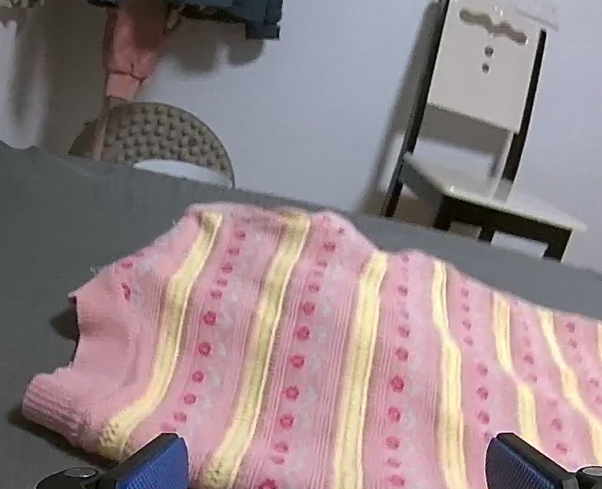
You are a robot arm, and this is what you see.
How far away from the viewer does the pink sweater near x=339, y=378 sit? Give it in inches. 10.1
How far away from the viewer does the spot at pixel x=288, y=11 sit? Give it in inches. 60.3
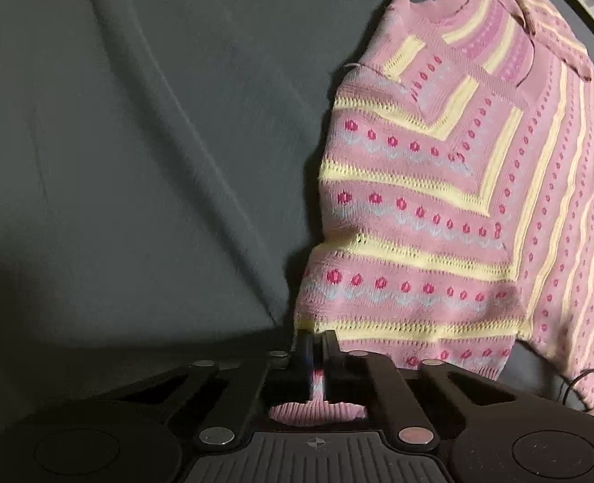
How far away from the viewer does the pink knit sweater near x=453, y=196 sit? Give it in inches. 7.1
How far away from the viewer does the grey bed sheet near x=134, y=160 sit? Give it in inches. 5.3
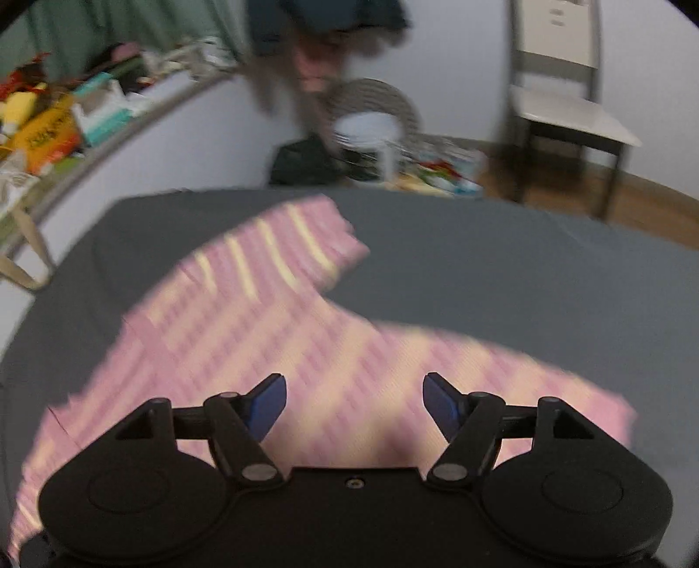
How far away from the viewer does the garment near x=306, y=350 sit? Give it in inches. 11.7
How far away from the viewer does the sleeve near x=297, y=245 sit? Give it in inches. 15.2
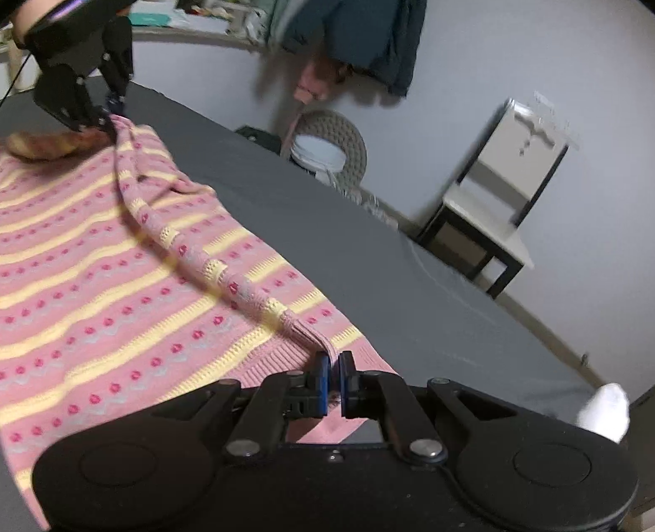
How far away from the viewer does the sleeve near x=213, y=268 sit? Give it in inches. 8.5
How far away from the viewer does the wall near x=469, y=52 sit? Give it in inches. 43.3
